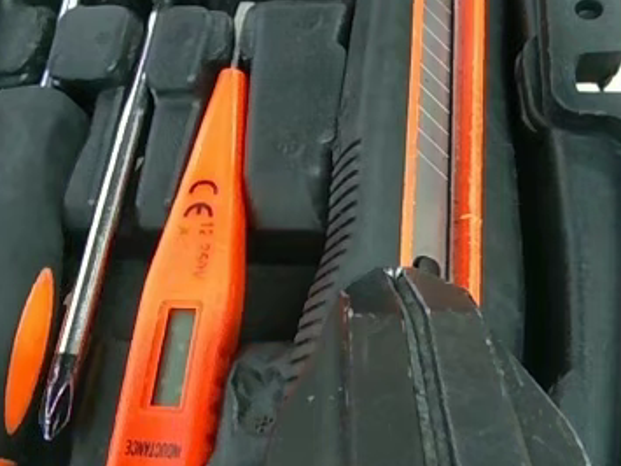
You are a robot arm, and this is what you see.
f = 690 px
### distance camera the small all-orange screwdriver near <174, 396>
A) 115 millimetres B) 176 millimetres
A

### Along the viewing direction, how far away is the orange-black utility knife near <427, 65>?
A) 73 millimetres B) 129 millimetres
B

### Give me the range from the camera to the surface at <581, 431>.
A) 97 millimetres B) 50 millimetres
A

